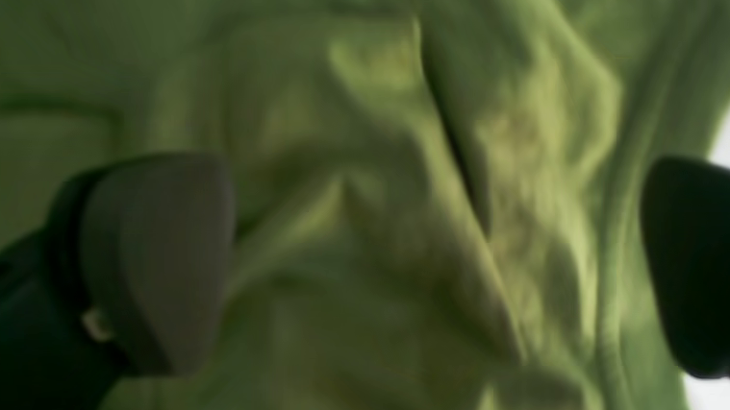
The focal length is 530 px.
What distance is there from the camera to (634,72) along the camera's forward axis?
160 mm

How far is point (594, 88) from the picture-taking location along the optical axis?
0.16m

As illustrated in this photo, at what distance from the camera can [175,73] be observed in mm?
173

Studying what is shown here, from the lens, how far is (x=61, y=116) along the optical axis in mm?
178

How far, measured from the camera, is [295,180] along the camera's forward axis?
0.557 feet

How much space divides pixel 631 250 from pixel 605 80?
5.7cm

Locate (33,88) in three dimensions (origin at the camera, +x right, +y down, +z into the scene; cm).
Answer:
(-10.1, -3.6, 17.8)

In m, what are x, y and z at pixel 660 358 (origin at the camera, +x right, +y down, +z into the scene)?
(0.102, 0.053, 0.169)

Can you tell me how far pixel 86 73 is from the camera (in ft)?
0.58

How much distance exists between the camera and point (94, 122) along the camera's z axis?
0.582 feet

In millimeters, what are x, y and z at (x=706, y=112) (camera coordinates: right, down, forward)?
(108, -29, 155)

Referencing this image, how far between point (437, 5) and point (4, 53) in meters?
0.13

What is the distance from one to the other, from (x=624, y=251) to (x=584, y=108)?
49 millimetres

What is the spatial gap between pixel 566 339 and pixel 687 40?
102 mm

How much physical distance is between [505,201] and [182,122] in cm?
10.4

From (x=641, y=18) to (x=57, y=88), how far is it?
184mm

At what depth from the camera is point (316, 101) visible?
0.538 ft

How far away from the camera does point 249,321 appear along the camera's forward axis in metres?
0.17
